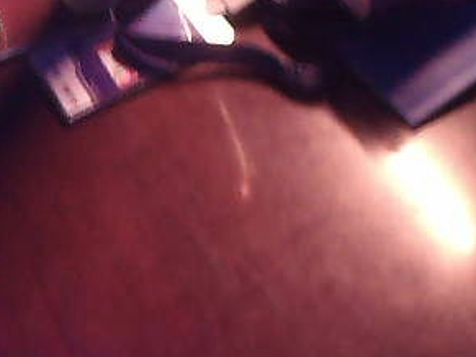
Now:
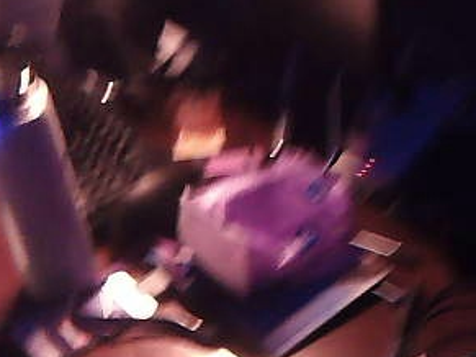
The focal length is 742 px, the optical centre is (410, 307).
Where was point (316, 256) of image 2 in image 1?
out of view
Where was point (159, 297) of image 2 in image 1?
[238, 16]
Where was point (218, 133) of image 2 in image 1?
out of view
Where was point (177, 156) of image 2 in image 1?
out of view
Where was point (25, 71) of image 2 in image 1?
out of view
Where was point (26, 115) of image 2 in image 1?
out of view
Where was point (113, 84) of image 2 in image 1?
out of view
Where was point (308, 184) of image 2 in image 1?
out of view
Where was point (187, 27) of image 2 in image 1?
out of view
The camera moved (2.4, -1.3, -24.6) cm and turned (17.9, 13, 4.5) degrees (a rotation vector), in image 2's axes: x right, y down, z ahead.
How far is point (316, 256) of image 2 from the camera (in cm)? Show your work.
Same point in image 1: out of view, so can't triangulate
Depth ≈ 68.1 cm
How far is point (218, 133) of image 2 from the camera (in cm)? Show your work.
Same point in image 1: out of view, so can't triangulate
Depth ≈ 86.7 cm
